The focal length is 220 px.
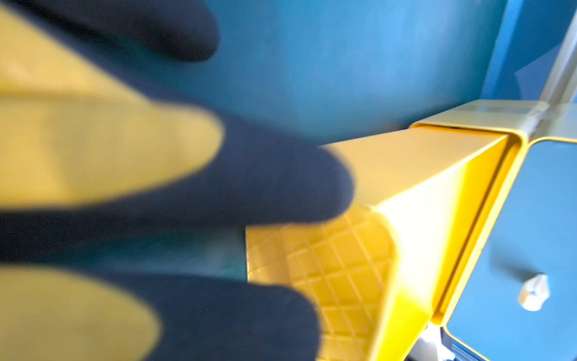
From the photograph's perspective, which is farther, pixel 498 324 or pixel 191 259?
pixel 498 324

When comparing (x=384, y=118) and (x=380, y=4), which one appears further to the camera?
(x=384, y=118)

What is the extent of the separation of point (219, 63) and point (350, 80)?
79 mm

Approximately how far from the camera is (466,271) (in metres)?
0.196

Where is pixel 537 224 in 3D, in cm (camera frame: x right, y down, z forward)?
(17.4, 2.9, 16.2)

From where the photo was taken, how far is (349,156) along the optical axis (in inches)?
4.55

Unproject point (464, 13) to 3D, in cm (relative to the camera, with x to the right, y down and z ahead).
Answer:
(16.0, -14.2, 21.3)

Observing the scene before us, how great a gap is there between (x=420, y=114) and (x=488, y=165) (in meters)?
0.069

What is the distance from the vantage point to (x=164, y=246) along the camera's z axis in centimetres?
8.1

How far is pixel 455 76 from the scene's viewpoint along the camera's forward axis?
0.824 ft

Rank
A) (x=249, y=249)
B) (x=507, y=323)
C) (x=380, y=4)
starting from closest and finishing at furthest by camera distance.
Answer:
(x=249, y=249)
(x=380, y=4)
(x=507, y=323)

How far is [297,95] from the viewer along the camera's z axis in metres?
0.104

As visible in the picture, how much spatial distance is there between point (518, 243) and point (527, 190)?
0.130 ft

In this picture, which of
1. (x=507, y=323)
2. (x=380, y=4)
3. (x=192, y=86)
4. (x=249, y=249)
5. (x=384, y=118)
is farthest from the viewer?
(x=507, y=323)

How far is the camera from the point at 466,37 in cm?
23.7

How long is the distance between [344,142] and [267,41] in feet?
0.241

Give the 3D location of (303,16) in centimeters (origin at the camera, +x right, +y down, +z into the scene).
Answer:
(0.6, -6.3, 9.3)

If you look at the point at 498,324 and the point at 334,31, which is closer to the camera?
the point at 334,31

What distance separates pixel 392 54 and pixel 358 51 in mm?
39

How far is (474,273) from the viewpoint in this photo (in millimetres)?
199

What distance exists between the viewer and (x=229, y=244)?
0.102 metres

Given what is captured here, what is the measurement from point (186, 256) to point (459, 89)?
33.2cm

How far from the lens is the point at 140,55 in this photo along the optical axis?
62 mm
